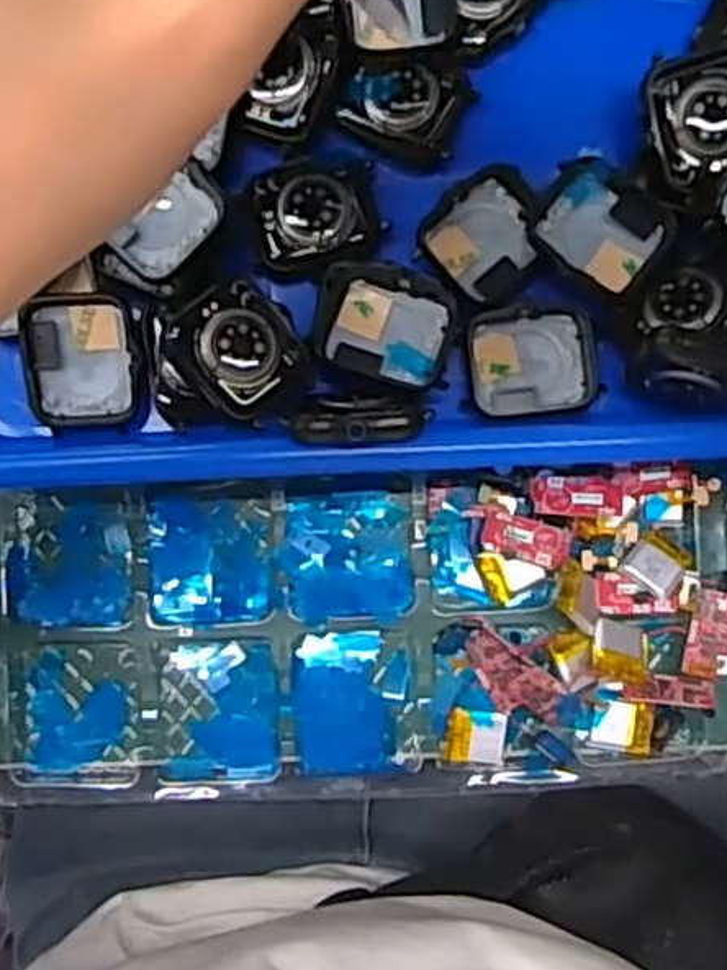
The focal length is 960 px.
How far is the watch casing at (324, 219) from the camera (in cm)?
32.2
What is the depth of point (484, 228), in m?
0.32
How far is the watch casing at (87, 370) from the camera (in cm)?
32.3
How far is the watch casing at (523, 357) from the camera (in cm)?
32.6
